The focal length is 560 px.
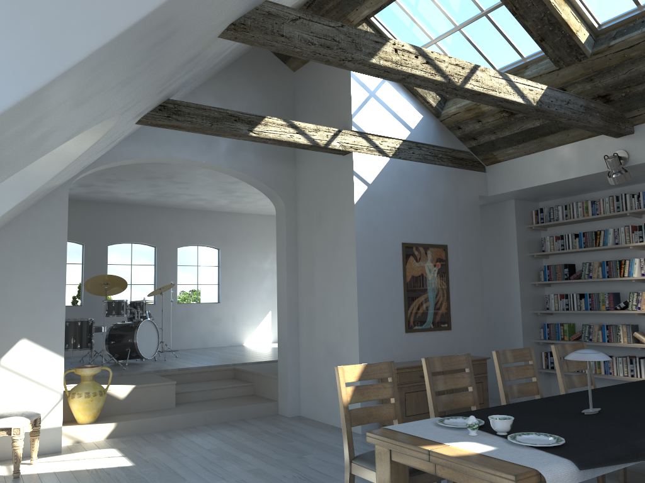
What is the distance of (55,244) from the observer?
18.7ft

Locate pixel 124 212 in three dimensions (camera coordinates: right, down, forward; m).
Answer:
(-3.95, -0.57, 11.15)

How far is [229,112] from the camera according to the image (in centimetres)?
552

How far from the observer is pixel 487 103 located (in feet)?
15.9

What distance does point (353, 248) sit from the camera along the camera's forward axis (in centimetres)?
620

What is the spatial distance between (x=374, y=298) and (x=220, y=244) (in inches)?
260

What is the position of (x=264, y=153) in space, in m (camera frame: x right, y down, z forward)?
(-0.74, -1.13, 7.12)

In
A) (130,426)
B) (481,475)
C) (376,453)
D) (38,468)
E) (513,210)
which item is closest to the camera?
(481,475)

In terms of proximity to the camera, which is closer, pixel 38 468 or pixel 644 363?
pixel 38 468

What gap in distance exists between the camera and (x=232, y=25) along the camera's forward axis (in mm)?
3396

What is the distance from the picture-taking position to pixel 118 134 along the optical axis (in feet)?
16.2

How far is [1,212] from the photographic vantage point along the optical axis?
14.3 feet

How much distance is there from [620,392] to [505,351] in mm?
867

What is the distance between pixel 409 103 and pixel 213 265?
672cm

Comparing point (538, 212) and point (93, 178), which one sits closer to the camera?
point (538, 212)

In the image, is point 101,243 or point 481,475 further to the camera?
point 101,243

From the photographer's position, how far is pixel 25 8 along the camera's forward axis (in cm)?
160

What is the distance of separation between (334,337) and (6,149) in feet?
15.6

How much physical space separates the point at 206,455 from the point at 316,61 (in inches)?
145

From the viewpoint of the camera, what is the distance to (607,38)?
5258mm

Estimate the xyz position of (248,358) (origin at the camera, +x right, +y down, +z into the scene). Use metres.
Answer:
(-1.22, 1.93, 9.20)

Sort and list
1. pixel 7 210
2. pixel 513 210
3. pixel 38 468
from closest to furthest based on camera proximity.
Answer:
pixel 7 210
pixel 38 468
pixel 513 210

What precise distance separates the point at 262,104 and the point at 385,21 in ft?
6.03
